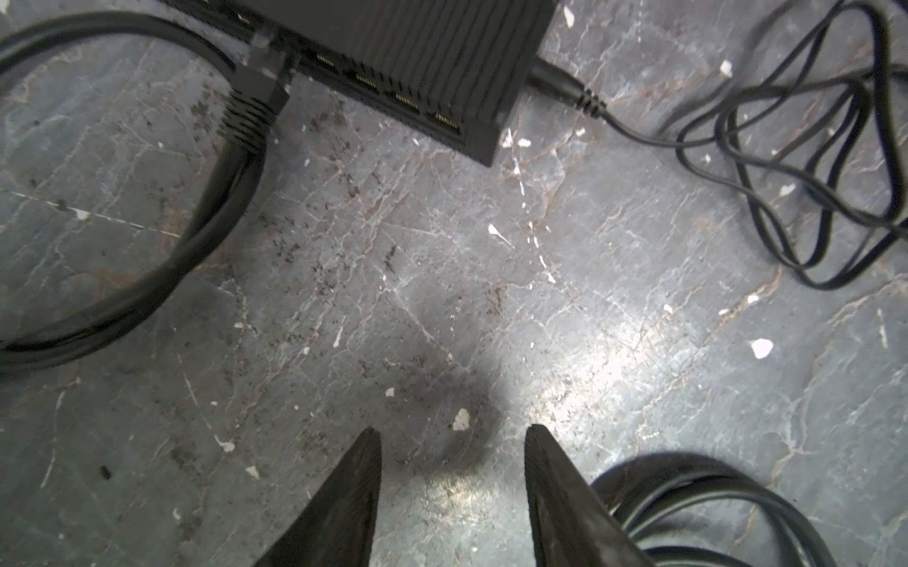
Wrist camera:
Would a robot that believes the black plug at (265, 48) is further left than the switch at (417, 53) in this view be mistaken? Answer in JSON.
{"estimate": "no"}
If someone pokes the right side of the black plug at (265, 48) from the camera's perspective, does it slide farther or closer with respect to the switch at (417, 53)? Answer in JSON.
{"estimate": "farther"}
